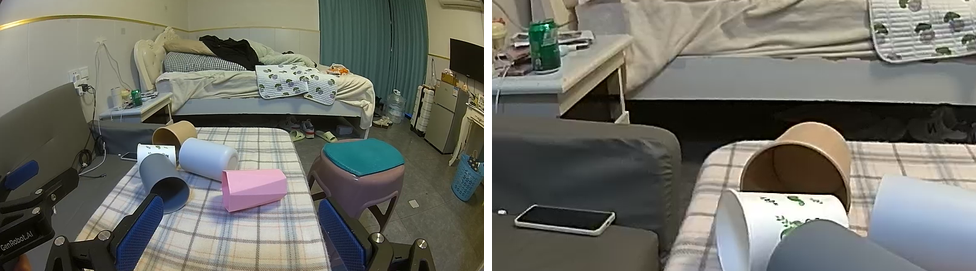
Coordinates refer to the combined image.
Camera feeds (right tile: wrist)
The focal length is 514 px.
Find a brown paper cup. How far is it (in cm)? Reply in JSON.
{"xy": [799, 163], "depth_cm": 40.9}
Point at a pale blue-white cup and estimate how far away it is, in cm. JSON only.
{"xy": [940, 229], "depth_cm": 34.0}
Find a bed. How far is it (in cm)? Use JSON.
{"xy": [845, 18], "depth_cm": 147.1}
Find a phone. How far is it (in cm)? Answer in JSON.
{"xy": [566, 218], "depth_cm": 78.8}
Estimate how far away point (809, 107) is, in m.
1.755
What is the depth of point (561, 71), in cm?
103.9
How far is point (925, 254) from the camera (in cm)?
34.6
